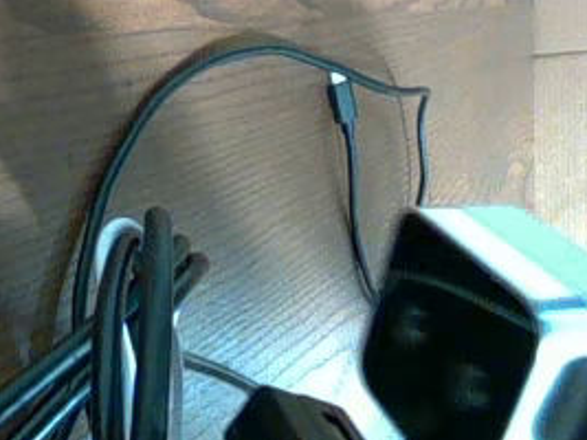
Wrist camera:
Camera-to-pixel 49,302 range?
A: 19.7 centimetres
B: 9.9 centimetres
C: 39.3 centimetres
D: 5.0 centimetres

A

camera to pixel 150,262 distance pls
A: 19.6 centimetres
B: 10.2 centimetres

B

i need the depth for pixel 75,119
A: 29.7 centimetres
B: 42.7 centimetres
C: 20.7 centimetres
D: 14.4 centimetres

C

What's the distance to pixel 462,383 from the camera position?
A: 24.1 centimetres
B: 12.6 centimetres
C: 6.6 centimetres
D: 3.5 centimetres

B

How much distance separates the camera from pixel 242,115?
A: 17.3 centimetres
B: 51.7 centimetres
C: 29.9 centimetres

C

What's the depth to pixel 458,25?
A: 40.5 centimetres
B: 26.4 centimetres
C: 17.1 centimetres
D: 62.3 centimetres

D

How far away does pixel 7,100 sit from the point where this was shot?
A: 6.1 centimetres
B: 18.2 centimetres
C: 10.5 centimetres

B

